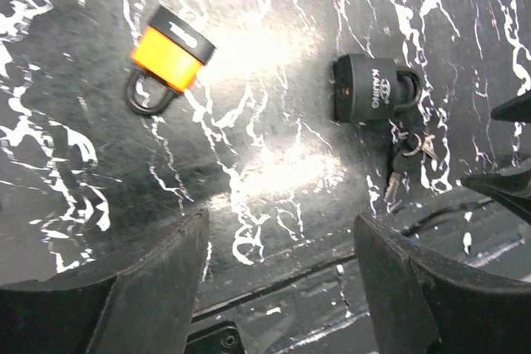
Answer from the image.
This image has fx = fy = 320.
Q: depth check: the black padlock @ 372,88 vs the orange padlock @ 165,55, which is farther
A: The black padlock.
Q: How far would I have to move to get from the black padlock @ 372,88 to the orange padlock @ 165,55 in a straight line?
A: Roughly 16.5 centimetres.
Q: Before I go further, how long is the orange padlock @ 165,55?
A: Roughly 7.4 centimetres.
